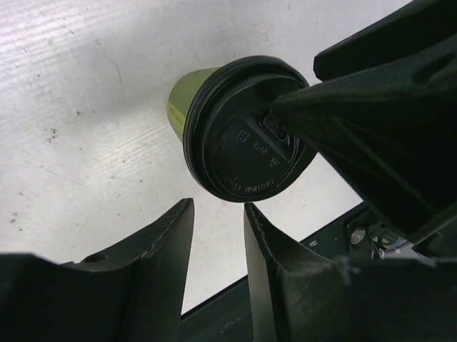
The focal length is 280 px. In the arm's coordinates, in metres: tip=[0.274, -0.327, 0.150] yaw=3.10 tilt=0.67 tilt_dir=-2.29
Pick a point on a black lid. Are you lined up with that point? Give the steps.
Black lid: pixel (240, 154)
Going straight down, the gripper lands at: (203, 191)
Offset right in the image: about 0.020 m
Offset up in the image: about 0.022 m
Image right, in the arm's axes = (cos(yaw), sin(yaw)) = (cos(3.10), sin(3.10)) = (-0.999, 0.042)
Image up, in the arm's axes = (-sin(yaw), cos(yaw)) = (-0.042, -0.999)
Move = offset right * image right + offset up * image up = 0.020 * (-0.999, 0.042) + 0.022 * (-0.042, -0.999) = (-0.021, -0.021) m
New position = tip + move = (0.274, -0.327) + (-0.021, -0.021) = (0.253, -0.348) m
Distance to move = sqrt((-0.021)^2 + (-0.021)^2) = 0.030 m
Lined up (within 0.02 m)? 0.030 >= 0.02, so no
